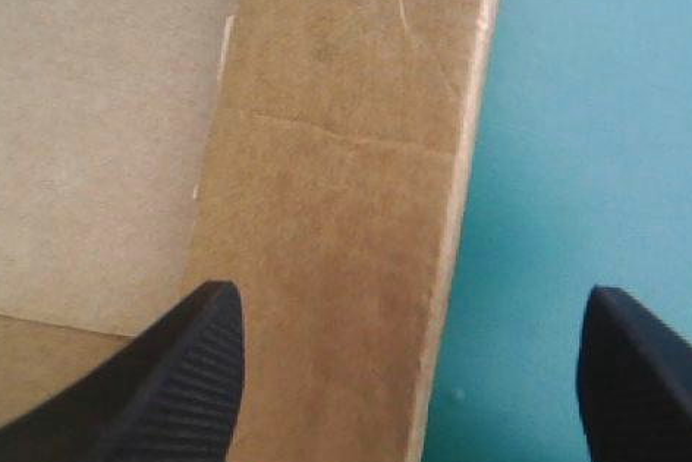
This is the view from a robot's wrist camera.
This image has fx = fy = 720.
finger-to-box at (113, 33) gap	18.6 centimeters.
